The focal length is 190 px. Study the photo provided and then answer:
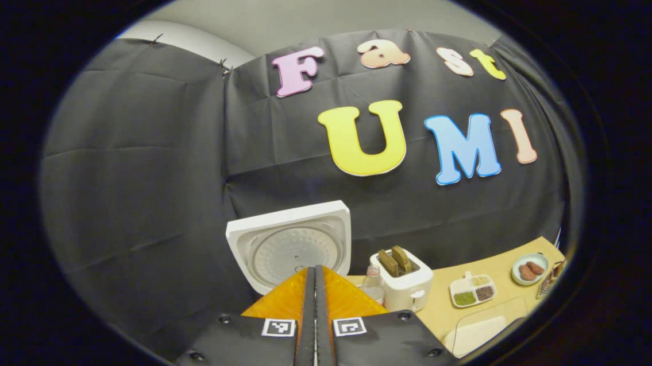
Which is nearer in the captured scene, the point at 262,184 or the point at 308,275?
the point at 308,275

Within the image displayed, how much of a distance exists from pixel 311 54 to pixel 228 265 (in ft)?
4.476

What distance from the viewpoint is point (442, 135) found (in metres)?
0.641

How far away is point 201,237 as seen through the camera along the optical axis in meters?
0.647

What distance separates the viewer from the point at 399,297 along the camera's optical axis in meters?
0.371

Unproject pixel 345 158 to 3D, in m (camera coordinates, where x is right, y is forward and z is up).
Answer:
(0.081, 0.750, 0.117)

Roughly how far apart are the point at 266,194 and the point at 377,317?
83.9 cm

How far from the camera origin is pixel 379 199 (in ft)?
2.410

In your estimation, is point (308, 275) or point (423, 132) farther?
point (423, 132)

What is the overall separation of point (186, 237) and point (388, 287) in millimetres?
775

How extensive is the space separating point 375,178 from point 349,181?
0.357 feet

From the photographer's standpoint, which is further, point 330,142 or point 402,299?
point 330,142

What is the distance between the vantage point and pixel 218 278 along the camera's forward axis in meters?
0.644

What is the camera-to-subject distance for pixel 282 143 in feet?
2.718

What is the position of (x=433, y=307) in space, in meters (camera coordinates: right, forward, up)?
(0.355, 0.376, -0.441)

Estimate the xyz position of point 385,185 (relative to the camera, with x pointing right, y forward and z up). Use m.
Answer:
(0.246, 0.725, -0.011)

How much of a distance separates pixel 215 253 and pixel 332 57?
128.4 centimetres

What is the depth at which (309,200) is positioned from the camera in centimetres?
79.8

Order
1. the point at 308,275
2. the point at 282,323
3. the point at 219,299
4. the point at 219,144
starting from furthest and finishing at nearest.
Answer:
1. the point at 219,144
2. the point at 219,299
3. the point at 308,275
4. the point at 282,323

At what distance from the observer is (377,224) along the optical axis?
743mm

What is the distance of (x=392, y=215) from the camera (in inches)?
28.57

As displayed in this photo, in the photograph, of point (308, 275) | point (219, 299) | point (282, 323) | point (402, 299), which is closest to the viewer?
point (282, 323)

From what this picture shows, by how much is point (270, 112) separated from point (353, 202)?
0.659m
